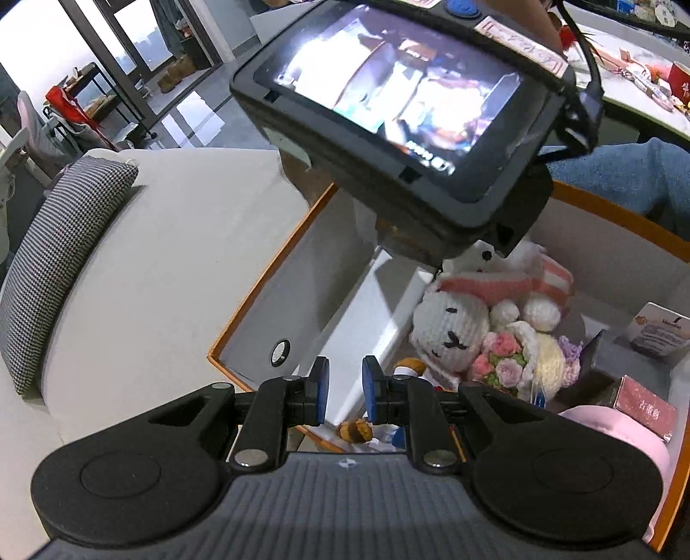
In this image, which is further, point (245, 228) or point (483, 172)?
point (245, 228)

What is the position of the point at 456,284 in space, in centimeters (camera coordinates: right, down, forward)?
(6.5, -0.6, 19.0)

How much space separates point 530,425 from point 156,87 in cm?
289.5

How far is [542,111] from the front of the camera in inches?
3.36

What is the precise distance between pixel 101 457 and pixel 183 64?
8.958 feet

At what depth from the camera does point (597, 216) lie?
0.537 ft

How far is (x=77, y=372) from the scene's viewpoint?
33.0 cm

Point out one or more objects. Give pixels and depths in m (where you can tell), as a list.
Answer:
- houndstooth pillow [64, 258]
- red carton [642, 413]
- storage box [268, 280]
- cream sofa seat [151, 258]: 0.380 m

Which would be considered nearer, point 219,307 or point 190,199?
point 219,307

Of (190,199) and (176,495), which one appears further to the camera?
(190,199)

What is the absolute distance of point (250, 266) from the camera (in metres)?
0.32

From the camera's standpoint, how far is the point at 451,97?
93 mm

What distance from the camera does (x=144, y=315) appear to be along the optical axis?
33.6 centimetres

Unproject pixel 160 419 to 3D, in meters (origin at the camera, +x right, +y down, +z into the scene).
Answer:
(-0.052, 0.034, 0.073)

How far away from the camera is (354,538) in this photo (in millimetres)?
41

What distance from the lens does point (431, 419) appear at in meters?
0.08

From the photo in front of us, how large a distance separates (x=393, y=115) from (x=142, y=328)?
36.0 cm
